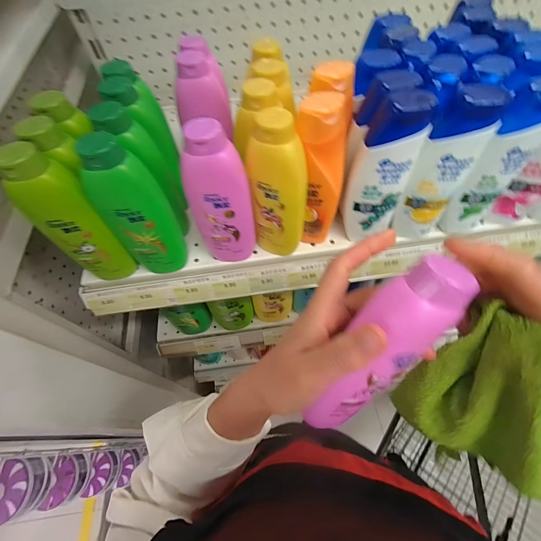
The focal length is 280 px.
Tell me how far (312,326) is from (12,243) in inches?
14.11

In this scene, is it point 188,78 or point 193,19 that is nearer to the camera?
point 188,78

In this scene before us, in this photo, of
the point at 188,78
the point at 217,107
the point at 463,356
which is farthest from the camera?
the point at 217,107

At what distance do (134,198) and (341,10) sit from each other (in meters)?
0.489

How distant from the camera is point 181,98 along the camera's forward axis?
1.023 feet

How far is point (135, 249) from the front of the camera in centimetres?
30.9

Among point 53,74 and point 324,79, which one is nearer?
point 324,79

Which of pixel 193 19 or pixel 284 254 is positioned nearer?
pixel 284 254

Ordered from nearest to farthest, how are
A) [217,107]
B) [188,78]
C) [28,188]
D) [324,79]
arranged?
[28,188]
[324,79]
[188,78]
[217,107]

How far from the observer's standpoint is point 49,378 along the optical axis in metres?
0.298

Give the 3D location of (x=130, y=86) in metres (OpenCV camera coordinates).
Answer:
(-0.135, -0.178, 0.276)

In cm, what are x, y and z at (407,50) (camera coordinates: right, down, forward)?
(13.9, -22.3, 28.9)

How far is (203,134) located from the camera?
22.2 centimetres

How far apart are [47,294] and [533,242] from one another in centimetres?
69.7

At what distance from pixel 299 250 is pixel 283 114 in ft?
0.554

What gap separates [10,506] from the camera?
0.324m

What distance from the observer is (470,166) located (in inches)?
10.87

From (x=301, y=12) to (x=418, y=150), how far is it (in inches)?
15.14

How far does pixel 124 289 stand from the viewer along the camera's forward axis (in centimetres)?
34.7

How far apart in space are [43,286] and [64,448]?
25.2cm

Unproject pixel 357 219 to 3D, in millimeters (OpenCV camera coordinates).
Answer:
(101, -60, 331)

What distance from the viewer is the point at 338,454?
0.877ft

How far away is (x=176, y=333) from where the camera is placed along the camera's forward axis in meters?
0.570
